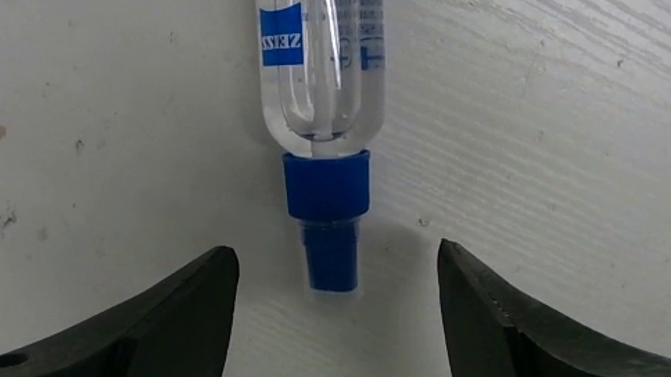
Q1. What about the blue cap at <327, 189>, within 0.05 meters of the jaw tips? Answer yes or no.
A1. Yes.

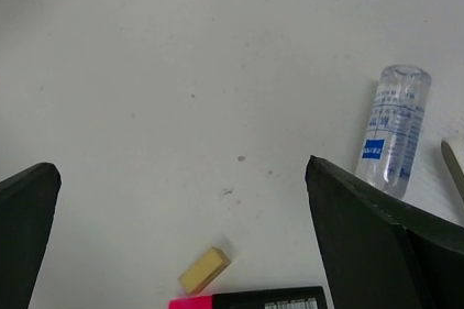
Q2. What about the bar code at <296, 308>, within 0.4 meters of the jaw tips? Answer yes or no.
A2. Yes.

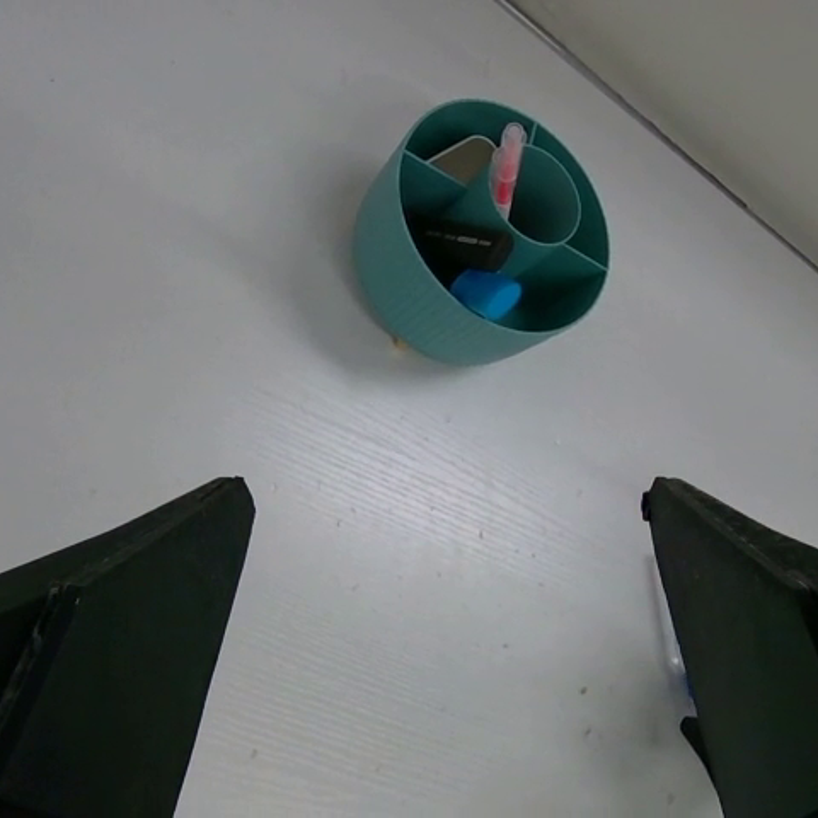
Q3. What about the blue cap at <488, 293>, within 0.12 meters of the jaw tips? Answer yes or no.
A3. No.

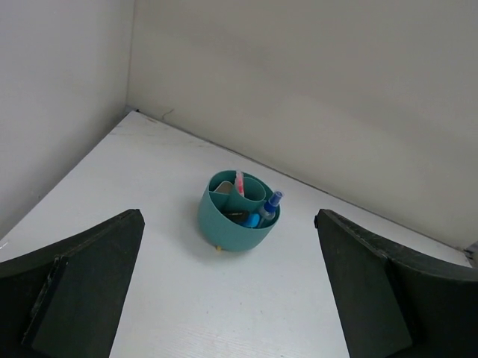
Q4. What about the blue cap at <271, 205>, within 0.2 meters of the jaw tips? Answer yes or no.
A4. No.

